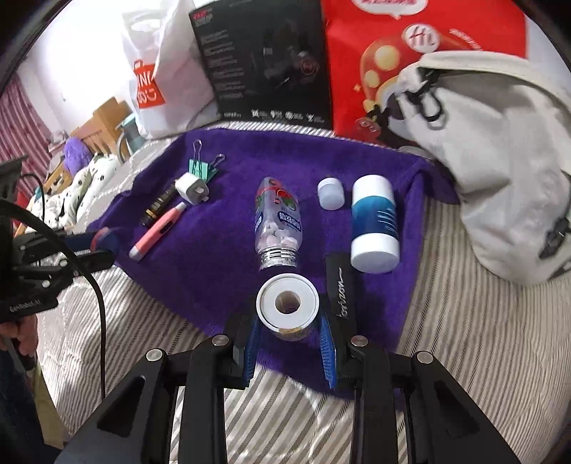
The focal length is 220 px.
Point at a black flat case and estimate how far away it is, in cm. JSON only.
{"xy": [340, 285], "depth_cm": 14.9}
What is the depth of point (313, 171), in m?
0.228
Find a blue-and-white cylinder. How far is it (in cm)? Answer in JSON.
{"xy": [375, 221], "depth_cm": 14.6}
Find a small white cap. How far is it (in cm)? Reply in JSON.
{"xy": [331, 192], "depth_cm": 18.6}
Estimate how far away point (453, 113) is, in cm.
10.5
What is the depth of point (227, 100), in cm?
31.0
